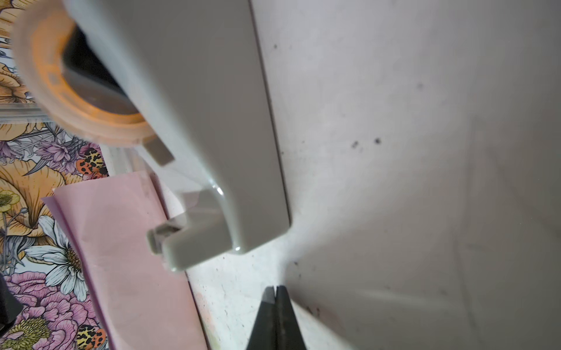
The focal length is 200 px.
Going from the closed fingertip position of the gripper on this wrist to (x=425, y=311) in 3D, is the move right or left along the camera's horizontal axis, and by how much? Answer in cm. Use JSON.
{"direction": "right", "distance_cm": 4.3}

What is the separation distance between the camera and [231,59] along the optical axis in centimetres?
6.2

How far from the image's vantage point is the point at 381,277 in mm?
61

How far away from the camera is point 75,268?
652 millimetres

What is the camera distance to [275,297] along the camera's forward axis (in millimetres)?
85

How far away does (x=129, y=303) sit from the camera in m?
0.19

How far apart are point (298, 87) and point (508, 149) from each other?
0.05m

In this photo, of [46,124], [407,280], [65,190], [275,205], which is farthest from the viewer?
[46,124]

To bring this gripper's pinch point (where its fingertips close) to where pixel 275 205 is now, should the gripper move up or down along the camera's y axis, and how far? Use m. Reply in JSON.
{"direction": "up", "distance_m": 0.043}

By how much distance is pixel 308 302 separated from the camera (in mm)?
89

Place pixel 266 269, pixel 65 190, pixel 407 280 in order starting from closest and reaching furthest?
pixel 407 280 → pixel 266 269 → pixel 65 190

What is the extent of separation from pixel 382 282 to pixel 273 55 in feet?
0.26

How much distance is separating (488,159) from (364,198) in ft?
0.09

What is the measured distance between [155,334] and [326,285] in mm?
219

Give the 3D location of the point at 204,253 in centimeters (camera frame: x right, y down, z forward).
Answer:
(-2.3, 2.1, 6.5)

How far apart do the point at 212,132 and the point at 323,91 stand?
35mm

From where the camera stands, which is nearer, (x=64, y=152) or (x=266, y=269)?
(x=266, y=269)

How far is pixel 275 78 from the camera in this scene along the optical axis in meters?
0.07

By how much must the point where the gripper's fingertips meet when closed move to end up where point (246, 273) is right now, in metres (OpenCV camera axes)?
(-0.017, 0.002, 0.031)

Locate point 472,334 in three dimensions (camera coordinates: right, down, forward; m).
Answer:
(0.049, 0.034, 0.048)

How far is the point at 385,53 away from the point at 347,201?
3.7 centimetres

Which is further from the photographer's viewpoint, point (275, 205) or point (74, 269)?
point (74, 269)

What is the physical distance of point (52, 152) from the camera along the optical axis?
0.64m

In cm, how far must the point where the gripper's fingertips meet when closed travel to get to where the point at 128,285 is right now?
17.9

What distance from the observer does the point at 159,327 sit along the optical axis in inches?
8.14

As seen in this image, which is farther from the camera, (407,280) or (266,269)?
(266,269)

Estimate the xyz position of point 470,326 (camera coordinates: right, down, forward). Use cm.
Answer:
(4.8, 3.2, 4.8)
